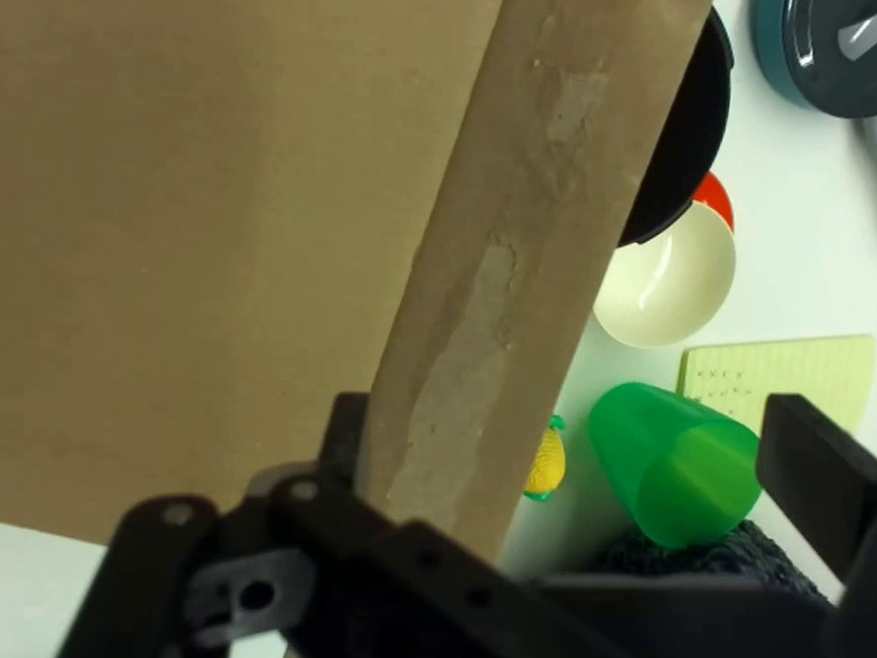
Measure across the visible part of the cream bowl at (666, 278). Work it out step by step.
Real span ≈ 8.1 cm
Opposite edges: (600, 324), (733, 245)
Apparent span = √((733 − 600)² + (324 − 245)²) = 155 px
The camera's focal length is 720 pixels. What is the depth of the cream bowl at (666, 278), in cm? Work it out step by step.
Distance from the camera = focal length × real span ÷ apparent span = 720 × 8.1 ÷ 155 = 37.6 cm
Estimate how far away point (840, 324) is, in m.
0.464
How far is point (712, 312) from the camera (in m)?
0.394
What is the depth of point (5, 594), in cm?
38.8
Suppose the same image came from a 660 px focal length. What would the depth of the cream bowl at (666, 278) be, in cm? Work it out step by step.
Distance from the camera = focal length × real span ÷ apparent span = 660 × 8.1 ÷ 155 = 34.5 cm
